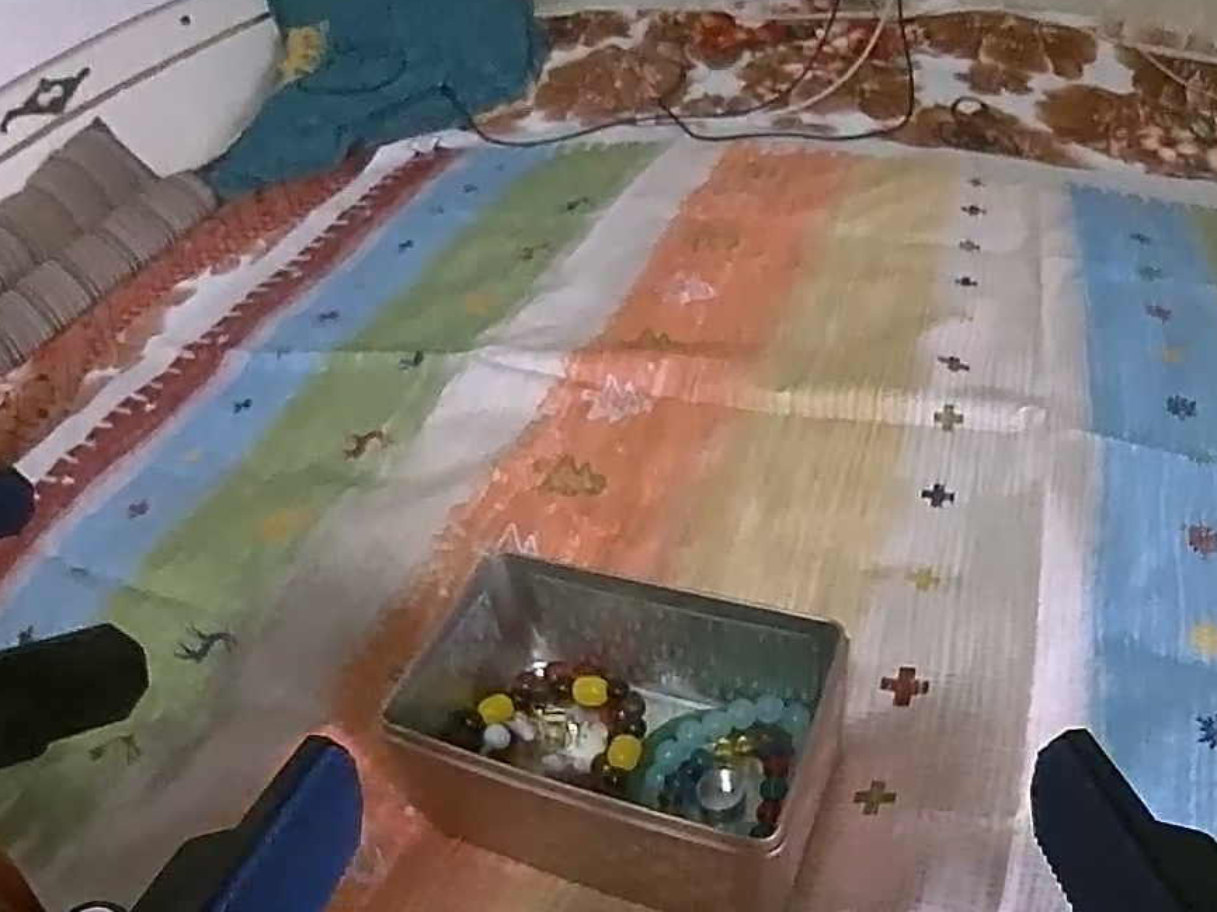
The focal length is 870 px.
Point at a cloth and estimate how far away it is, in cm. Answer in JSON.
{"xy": [404, 13], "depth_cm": 96.7}
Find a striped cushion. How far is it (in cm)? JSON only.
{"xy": [77, 191], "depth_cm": 73.5}
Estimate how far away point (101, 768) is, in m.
0.308
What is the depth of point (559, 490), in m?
0.446
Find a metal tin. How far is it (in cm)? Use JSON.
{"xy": [685, 647], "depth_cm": 32.7}
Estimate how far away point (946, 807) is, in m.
0.293
